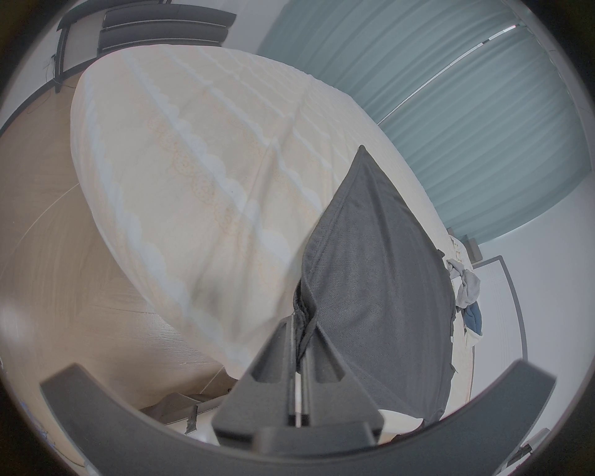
> Find the distance between point 351,315 and the camera.
Roughly 133 mm
> Is point 173,116 farther from the camera than point 412,256, or is it the other way around?
Point 412,256
> Camera-to-point 410,310 range?
Roughly 189 mm
> From this vantage point, how far off is point 346,273?
Roughly 151 mm
> Say the depth of point 276,151.
Roughly 161 mm
> What's the z-distance of point 284,210 from the camera?
Roughly 140 mm
> Distance, point 410,310 to point 351,315?
Roughly 130 mm
